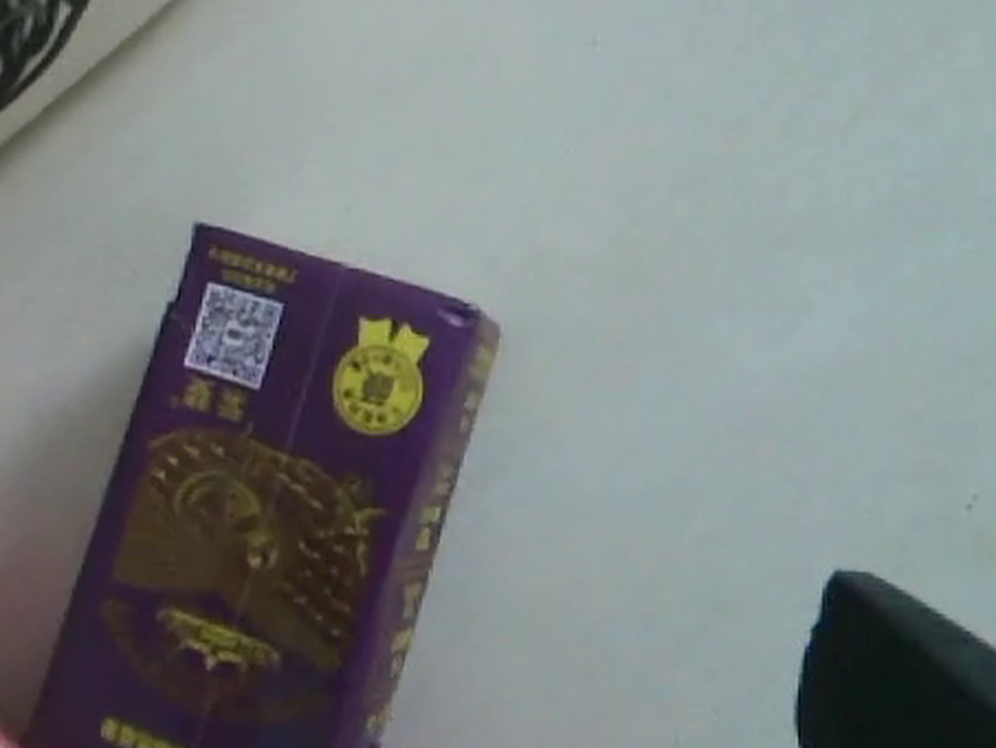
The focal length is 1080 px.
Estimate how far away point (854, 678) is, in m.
0.094
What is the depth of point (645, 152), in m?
0.189
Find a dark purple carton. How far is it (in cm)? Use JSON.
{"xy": [271, 544], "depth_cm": 15.9}
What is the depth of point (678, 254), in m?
0.185
